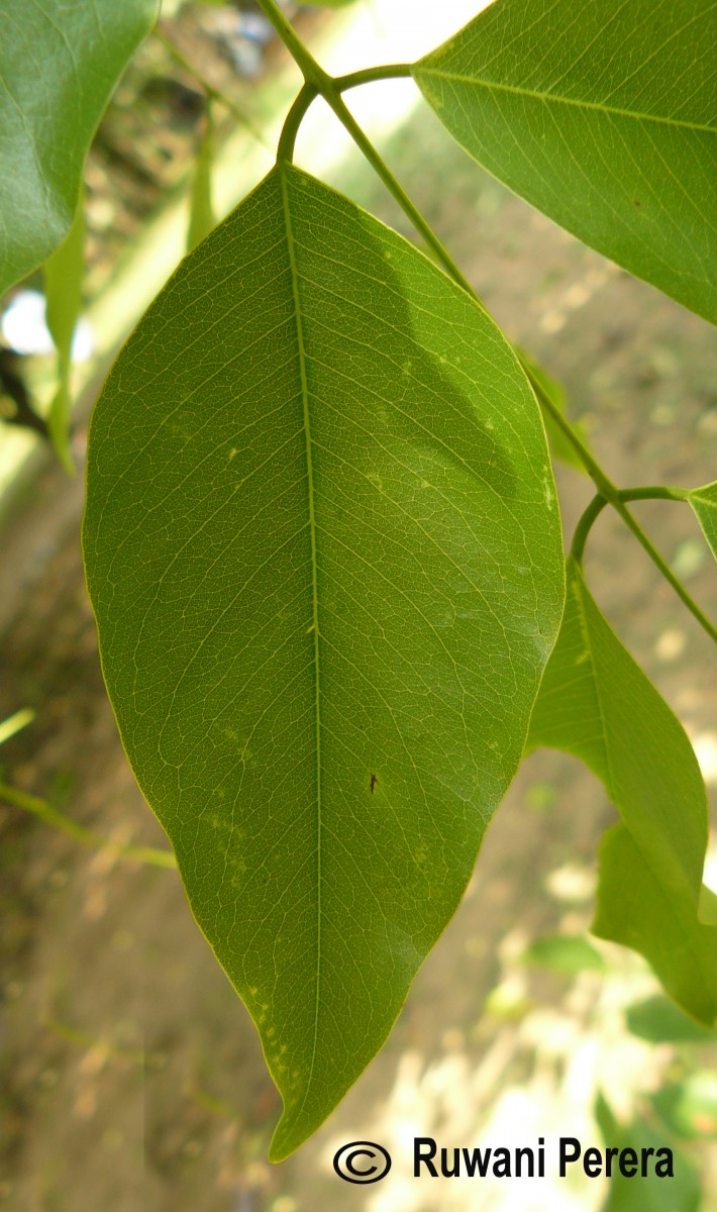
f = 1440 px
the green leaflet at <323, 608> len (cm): 10
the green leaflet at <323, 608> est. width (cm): 5
